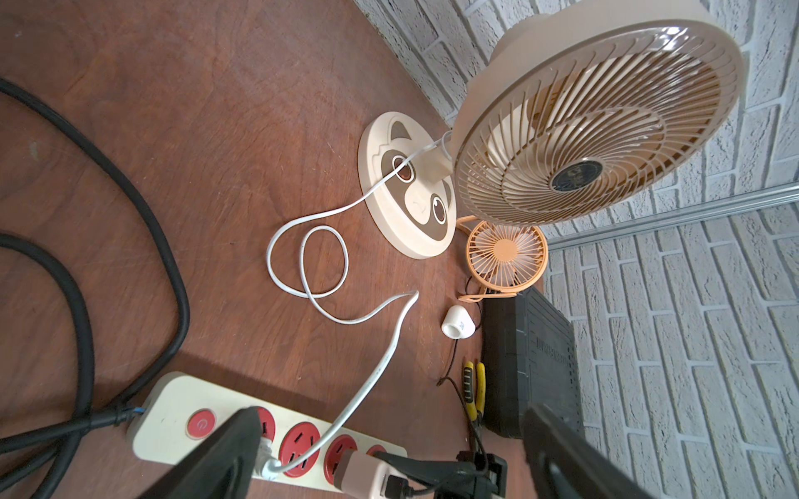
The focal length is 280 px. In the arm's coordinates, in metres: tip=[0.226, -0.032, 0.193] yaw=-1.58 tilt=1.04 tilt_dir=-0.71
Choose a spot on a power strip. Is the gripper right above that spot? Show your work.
Power strip: at (189, 406)
Spot straight below the gripper: (217, 371)
Gap right in the image ≈ -0.021 m
Gap up in the image ≈ -0.016 m
Image right, in the arm's axes = (cos(yaw), sin(yaw)) = (cos(-1.58), sin(-1.58)) = (-0.009, -1.000)
Image up, in the arm's axes = (-sin(yaw), cos(yaw)) = (1.000, -0.009)
Move = gap right · image right + gap up · image up = -0.021 · (-0.009, -1.000) + (-0.016) · (1.000, -0.009) = (-0.016, 0.021) m
New position = tip + move = (0.226, -0.032) + (-0.016, 0.021) = (0.210, -0.011) m
Distance to move = √((-0.016)² + 0.021²) = 0.026 m
Lined up (within 0.02 m)? 0.026 ≥ 0.02, so no
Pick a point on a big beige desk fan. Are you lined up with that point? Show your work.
Big beige desk fan: at (606, 89)
Spot straight below the gripper: (217, 371)
Gap right in the image ≈ 0.159 m
Gap up in the image ≈ 0.191 m
Image right, in the arm's axes = (cos(yaw), sin(yaw)) = (cos(-1.58), sin(-1.58)) = (-0.009, -1.000)
Image up, in the arm's axes = (-sin(yaw), cos(yaw)) = (1.000, -0.009)
Move = gap right · image right + gap up · image up = 0.159 · (-0.009, -1.000) + 0.191 · (1.000, -0.009) = (0.190, -0.161) m
New position = tip + move = (0.226, -0.032) + (0.190, -0.161) = (0.416, -0.193) m
Distance to move = √(0.190² + (-0.161)²) = 0.249 m
Lined up (within 0.02 m)? 0.249 ≥ 0.02, so no
